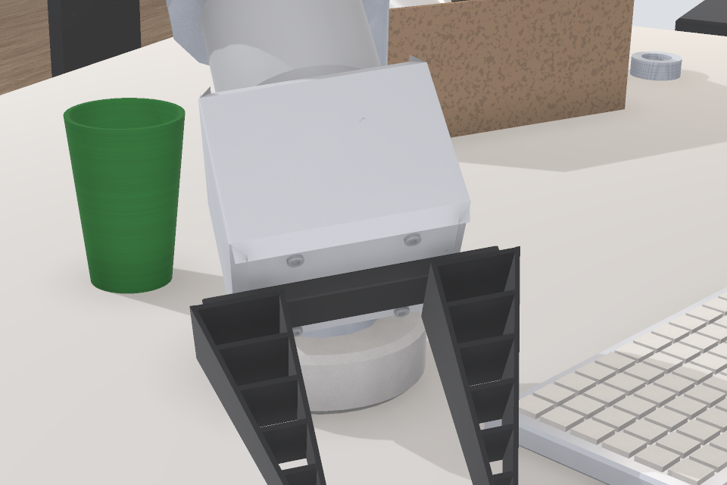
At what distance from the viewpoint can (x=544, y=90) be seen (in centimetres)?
129.5

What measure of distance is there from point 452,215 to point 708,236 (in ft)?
2.194

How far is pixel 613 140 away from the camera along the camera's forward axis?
1.255 m

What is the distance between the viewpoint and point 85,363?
81.1 cm

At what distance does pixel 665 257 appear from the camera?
987 millimetres

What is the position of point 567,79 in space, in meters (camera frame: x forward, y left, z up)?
(1.305, -0.189, 0.151)

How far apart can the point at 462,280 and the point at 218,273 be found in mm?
542

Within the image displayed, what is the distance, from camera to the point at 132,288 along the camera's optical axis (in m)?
0.907

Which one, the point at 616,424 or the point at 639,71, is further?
the point at 639,71

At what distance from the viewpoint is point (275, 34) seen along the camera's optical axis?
431 millimetres

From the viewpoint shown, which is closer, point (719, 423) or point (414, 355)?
point (719, 423)

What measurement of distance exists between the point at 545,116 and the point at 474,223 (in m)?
0.294

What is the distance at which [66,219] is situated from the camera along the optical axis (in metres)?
1.037

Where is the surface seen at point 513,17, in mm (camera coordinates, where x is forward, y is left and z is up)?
(1249, -132, 199)

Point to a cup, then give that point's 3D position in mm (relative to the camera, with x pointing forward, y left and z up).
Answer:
(127, 189), at (875, 146, 33)

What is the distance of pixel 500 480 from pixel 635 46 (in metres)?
1.295

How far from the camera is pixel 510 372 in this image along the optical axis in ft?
1.315

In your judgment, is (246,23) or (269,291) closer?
(269,291)
